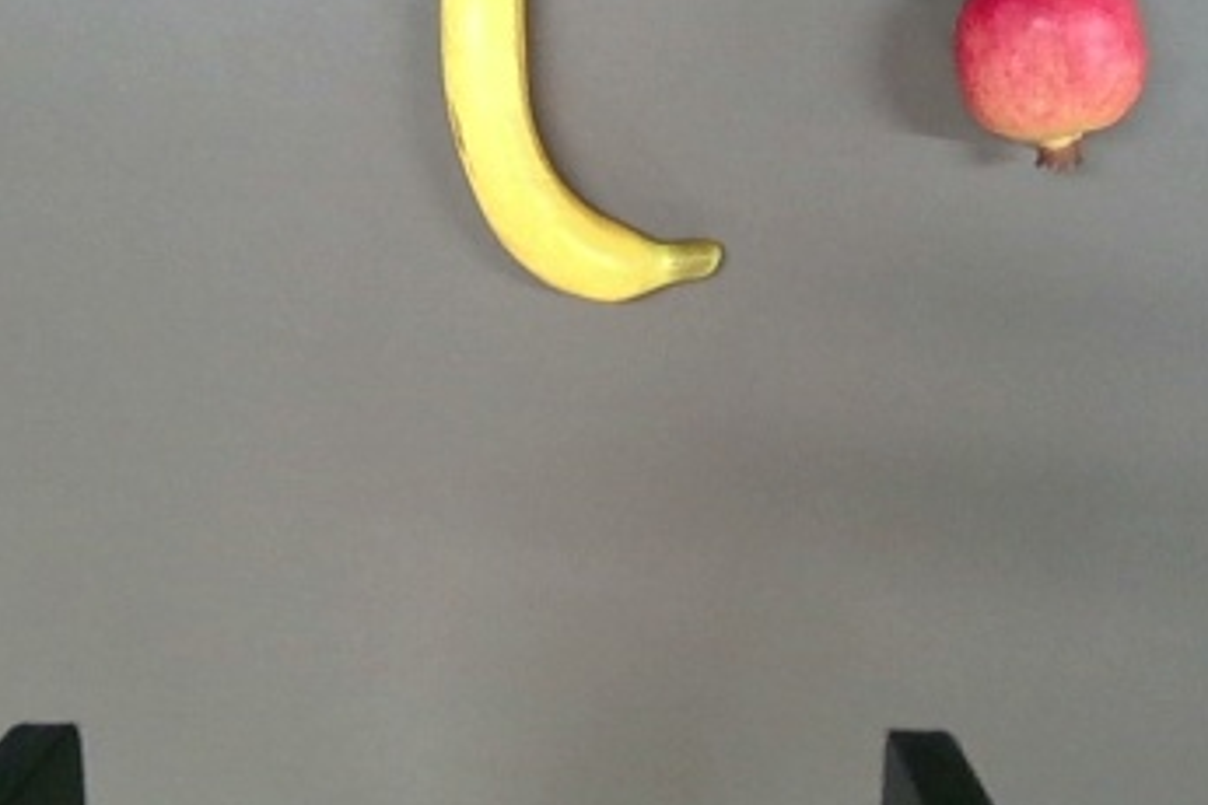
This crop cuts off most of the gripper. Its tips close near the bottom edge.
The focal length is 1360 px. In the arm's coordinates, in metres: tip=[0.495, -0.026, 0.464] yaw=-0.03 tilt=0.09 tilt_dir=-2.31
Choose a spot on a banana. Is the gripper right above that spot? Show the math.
Banana: at (582, 253)
Spot straight below the gripper: (601, 276)
Gap right in the picture ≈ -0.008 m
Gap up in the picture ≈ 0.011 m
Picture right, in the arm's axes = (cos(yaw), sin(yaw)) = (cos(-0.03), sin(-0.03)) = (1.000, -0.030)
Picture up, in the arm's axes = (-sin(yaw), cos(yaw)) = (0.030, 1.000)
Move = gap right × picture right + gap up × picture up = -0.008 × (1.000, -0.030) + 0.011 × (0.030, 1.000) = (-0.008, 0.011) m
New position = tip + move = (0.495, -0.026) + (-0.008, 0.011) = (0.487, -0.015) m
Distance to move = √((-0.008)² + 0.011²) = 0.014 m
Lined up (within 0.02 m)? 0.014 < 0.02, so yes
